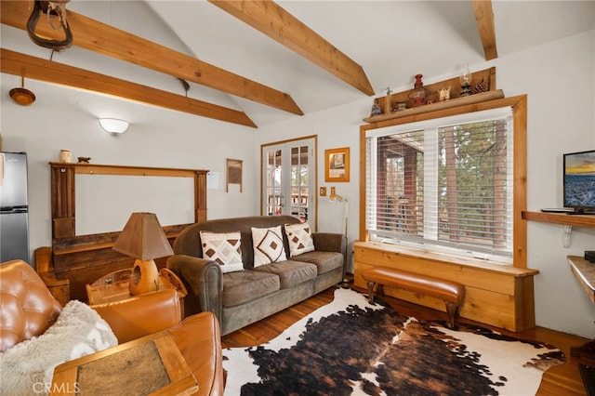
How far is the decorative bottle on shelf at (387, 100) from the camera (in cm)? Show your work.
Edge pixels: (388, 86), (387, 113)
Real size ~ 33.7 cm
Apparent size = sqrt((388 - 387)**2 + (113 - 86)**2) = 27 px
Focal length ~ 260 px
Depth = focal length * real size / apparent size = 260 * 33.7 / 27 = 324.5 cm
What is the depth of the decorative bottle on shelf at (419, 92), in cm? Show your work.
Edge pixels: (419, 73), (419, 105)
Real size ~ 37.1 cm
Apparent size = 105 - 73 = 32 px
Depth = focal length * real size / apparent size = 260 * 37.1 / 32 = 301.4 cm
